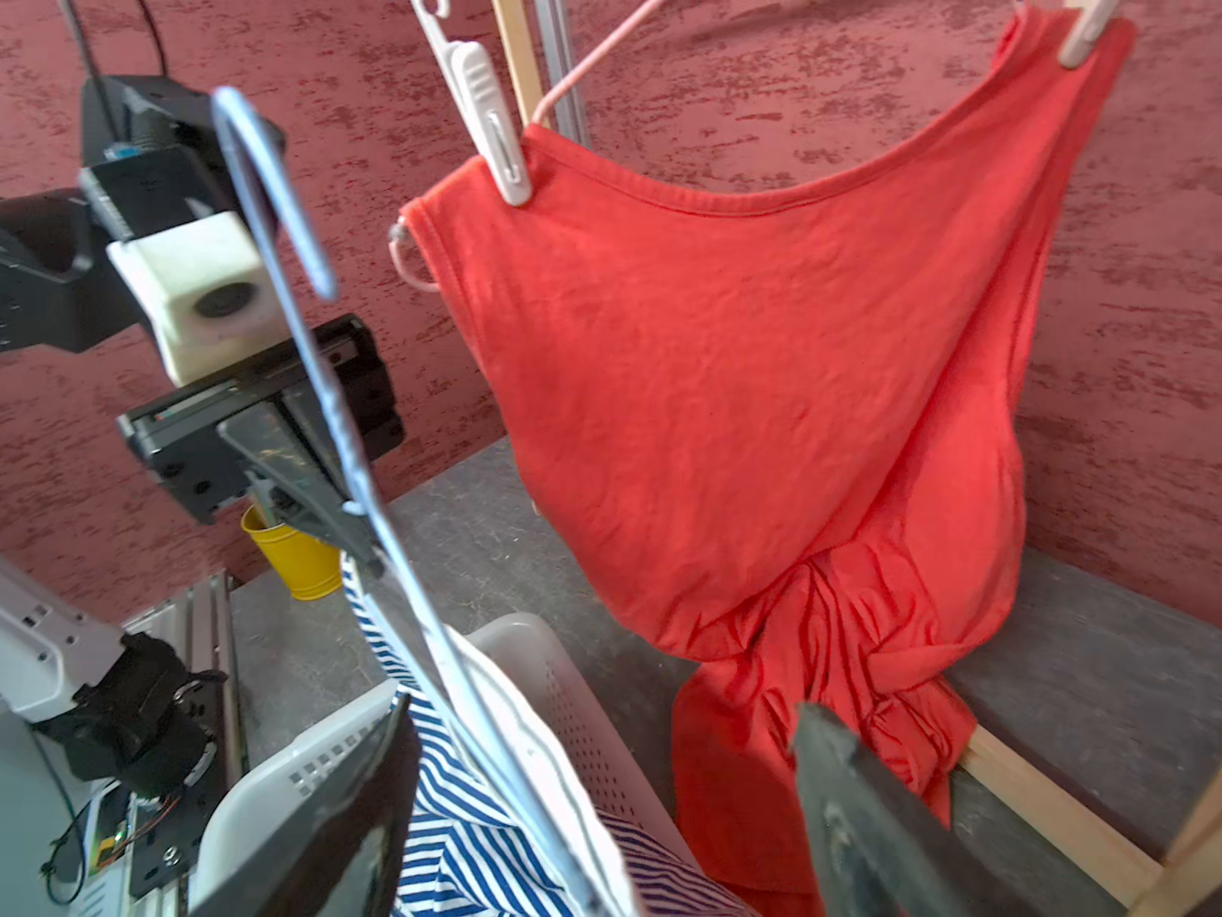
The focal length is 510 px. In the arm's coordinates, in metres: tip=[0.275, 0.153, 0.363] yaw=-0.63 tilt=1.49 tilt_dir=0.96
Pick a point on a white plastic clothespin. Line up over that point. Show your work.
White plastic clothespin: pixel (492, 118)
Going straight down, the gripper lands: below the picture
Gap right in the picture ≈ -0.031 m
Gap up in the picture ≈ 0.190 m
Picture right, in the arm's axes = (cos(yaw), sin(yaw)) = (cos(-0.63), sin(-0.63)) = (0.808, -0.589)
Picture up, in the arm's axes = (-sin(yaw), cos(yaw)) = (0.589, 0.808)
Move = gap right × picture right + gap up × picture up = -0.031 × (0.808, -0.589) + 0.190 × (0.589, 0.808) = (0.087, 0.172) m
Target = tip + move = (0.275, 0.153) + (0.087, 0.172) = (0.362, 0.325) m
Length of the move = √(0.087² + 0.172²) = 0.193 m
Lined up already (within 0.02 m)? 0.193 ≥ 0.02, so no
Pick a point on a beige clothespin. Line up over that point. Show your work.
Beige clothespin: pixel (1081, 32)
Going straight down, the gripper lands: below the picture
Gap right in the picture ≈ 0.258 m
Gap up in the picture ≈ 0.272 m
Picture right, in the arm's axes = (cos(yaw), sin(yaw)) = (cos(-0.63), sin(-0.63)) = (0.808, -0.589)
Picture up, in the arm's axes = (-sin(yaw), cos(yaw)) = (0.589, 0.808)
Move = gap right × picture right + gap up × picture up = 0.258 × (0.808, -0.589) + 0.272 × (0.589, 0.808) = (0.369, 0.068) m
Target = tip + move = (0.275, 0.153) + (0.369, 0.068) = (0.644, 0.221) m
Length of the move = √(0.369² + 0.068²) = 0.375 m
Lined up already (within 0.02 m)? 0.375 ≥ 0.02, so no
